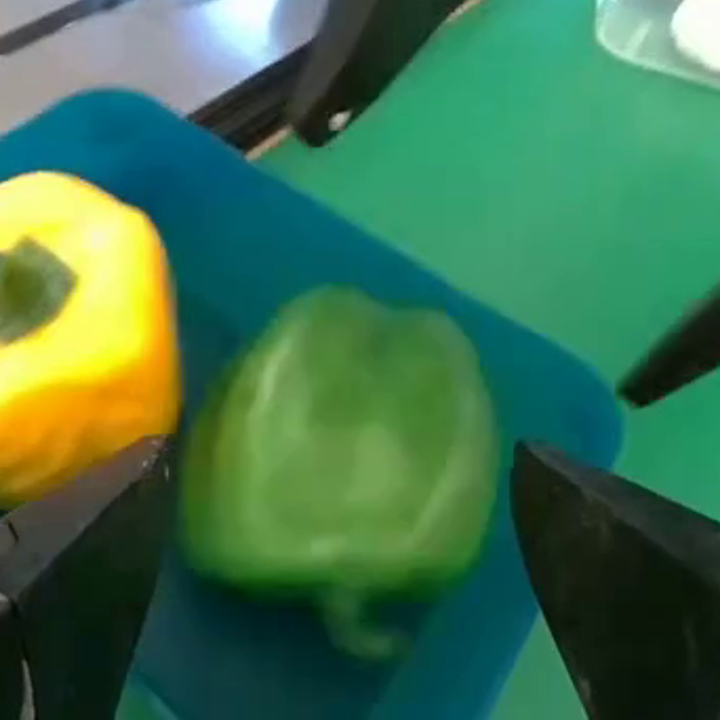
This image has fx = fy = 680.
The left-right offset of the blue basket at x=234, y=213 with respect to the end effector is 3 centimeters left.
The gripper's vertical error to the blue basket at x=234, y=213, expressed in its own frame, is 2 centimeters up.
Measured from the fingertips, the green pepper at x=340, y=468 is 4 centimeters away.
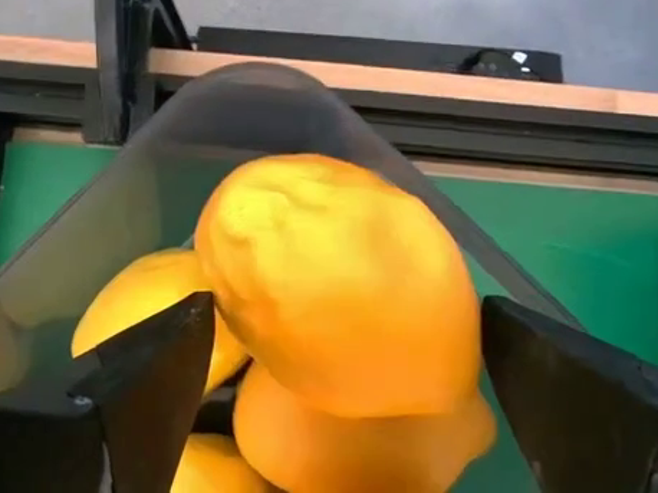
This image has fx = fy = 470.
Measured from the fingertips, the topmost yellow-orange fruit at x=335, y=286 is 2 centimeters away.
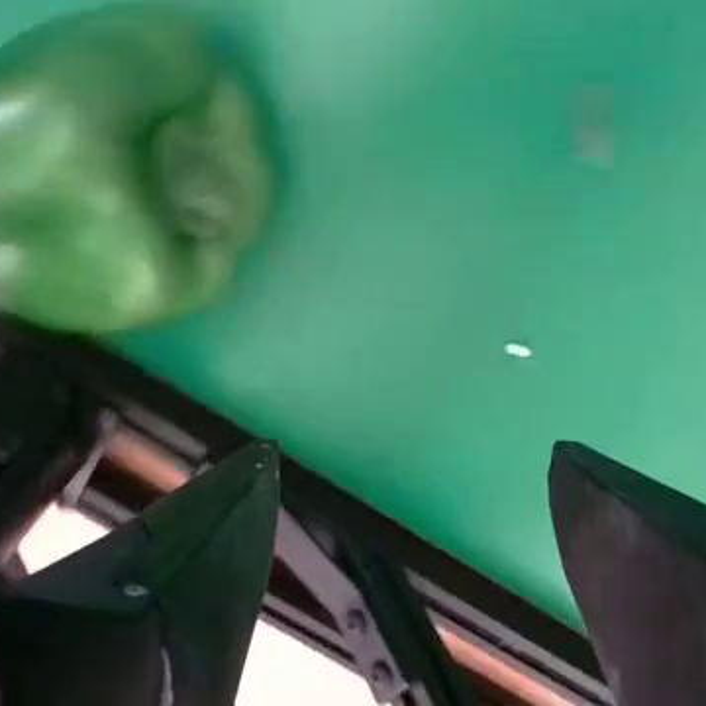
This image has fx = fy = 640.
Measured from the fingertips, the loose green pepper at x=87, y=195 is 10 centimeters away.
